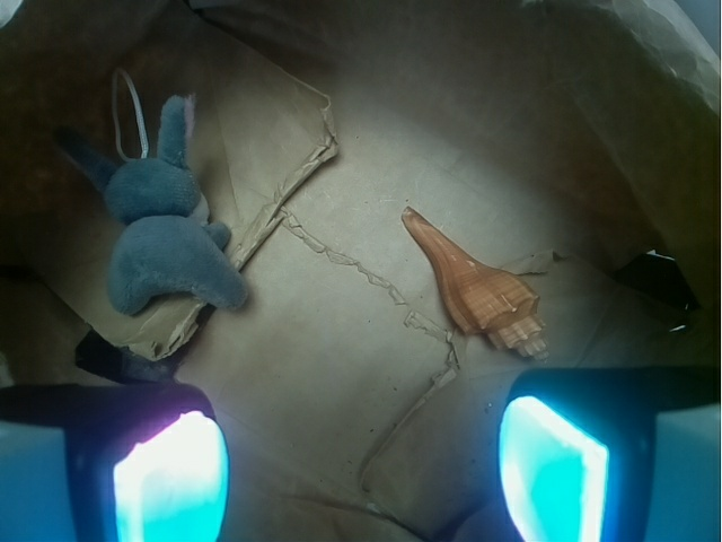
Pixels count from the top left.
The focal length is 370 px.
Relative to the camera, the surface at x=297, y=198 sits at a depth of 0.17 meters.
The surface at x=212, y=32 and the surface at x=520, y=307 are 0.19 meters apart.
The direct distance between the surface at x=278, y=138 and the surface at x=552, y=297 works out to 0.15 meters.
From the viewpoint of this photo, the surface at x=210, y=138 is 0.17 meters away.
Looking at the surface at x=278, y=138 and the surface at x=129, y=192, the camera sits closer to the surface at x=129, y=192.
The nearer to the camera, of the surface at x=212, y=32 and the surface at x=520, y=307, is the surface at x=520, y=307.
